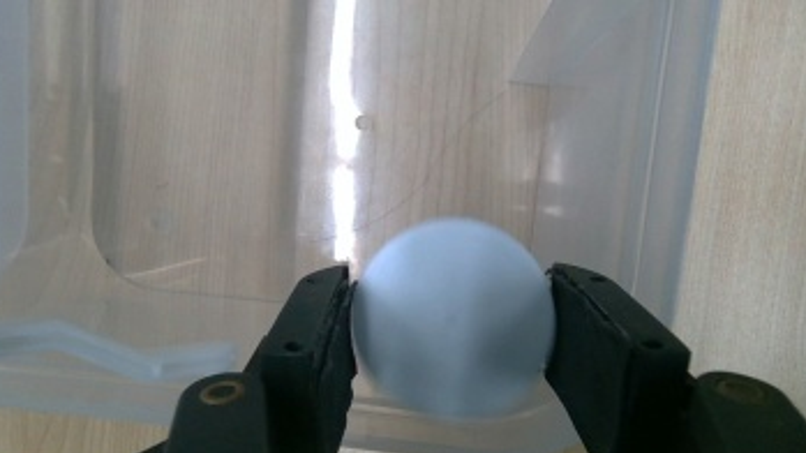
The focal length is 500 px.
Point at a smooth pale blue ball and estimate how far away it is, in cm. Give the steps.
Location: (453, 317)
Endpoints: (352, 317), (555, 317)
Size in pixels = 555 - 352 = 203 px
Real size ~ 3.8 cm
Distance = focal length * real size / size in pixels = 500 * 3.8 / 203 = 9.4 cm
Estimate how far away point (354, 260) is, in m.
0.20
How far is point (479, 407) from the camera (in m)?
0.09
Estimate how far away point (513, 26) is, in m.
0.18
